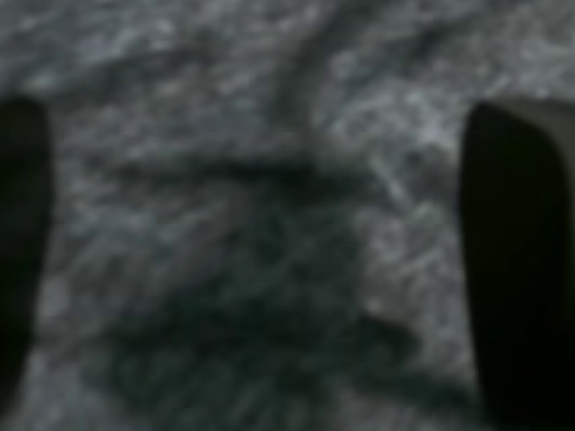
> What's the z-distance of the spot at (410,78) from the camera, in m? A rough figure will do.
Approximately 0.13 m.
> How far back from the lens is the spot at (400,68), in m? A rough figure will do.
It's roughly 0.13 m from the lens.
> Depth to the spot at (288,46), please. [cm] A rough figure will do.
Looks like 13 cm.
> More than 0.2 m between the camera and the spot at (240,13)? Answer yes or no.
no
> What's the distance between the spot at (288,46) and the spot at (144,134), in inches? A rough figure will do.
About 1 in, straight-line.
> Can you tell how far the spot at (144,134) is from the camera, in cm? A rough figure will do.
I'd say 12 cm.
